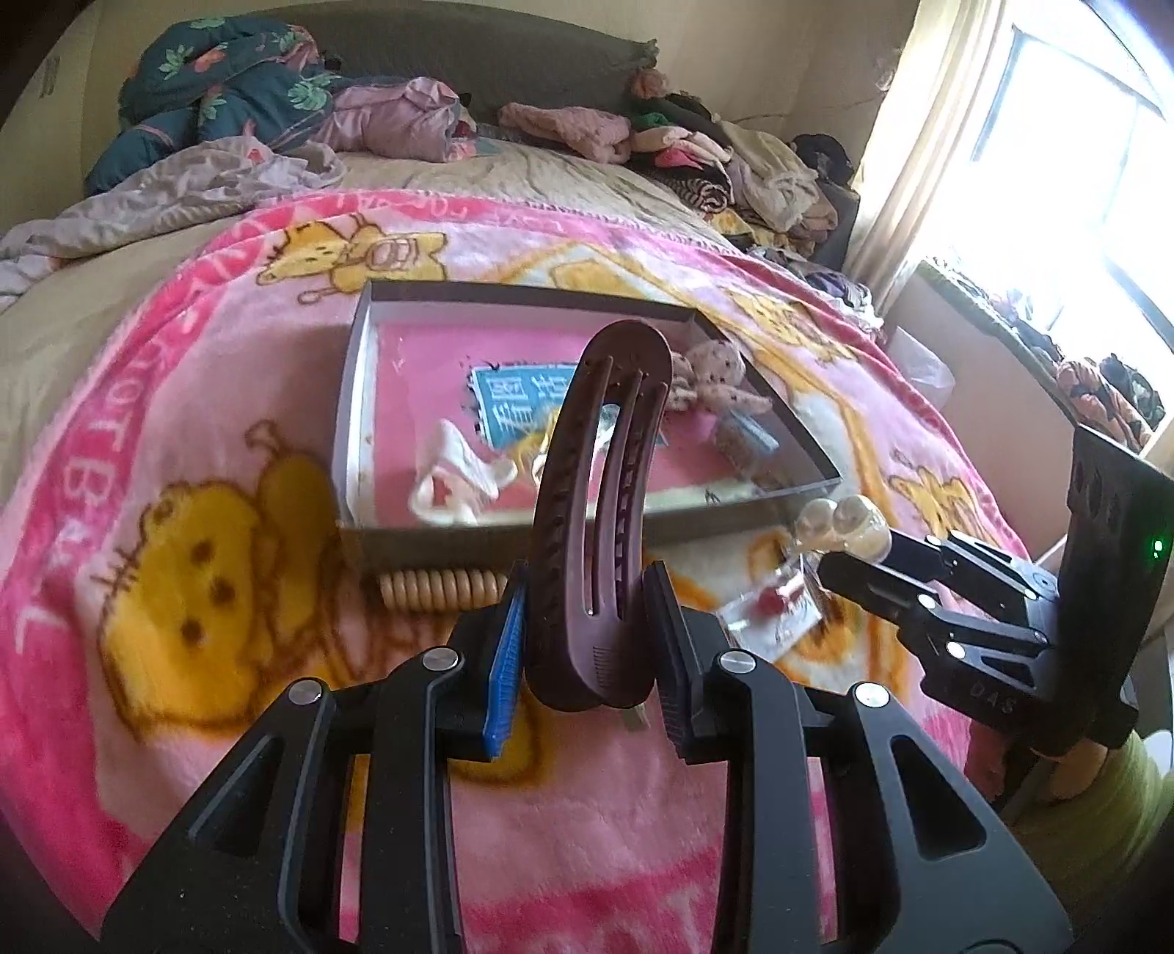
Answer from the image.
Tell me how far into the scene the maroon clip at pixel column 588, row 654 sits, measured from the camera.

9.8 cm

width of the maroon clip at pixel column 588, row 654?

3.0 cm

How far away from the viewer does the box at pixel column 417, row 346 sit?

30.7 cm

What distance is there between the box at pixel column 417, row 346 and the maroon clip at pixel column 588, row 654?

27.6 cm

